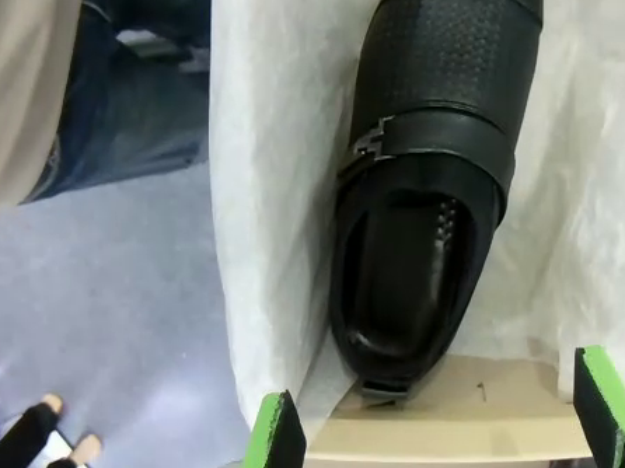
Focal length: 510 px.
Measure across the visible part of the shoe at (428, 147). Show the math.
Actual size ≈ 7.6 cm
Edge pixels: (351, 131), (514, 165)
Size in pixels = sqrt((514 - 351)^2 + (165 - 131)^2) = 167 px
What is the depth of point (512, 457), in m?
0.22
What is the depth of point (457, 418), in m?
0.25
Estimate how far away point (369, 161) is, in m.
0.22
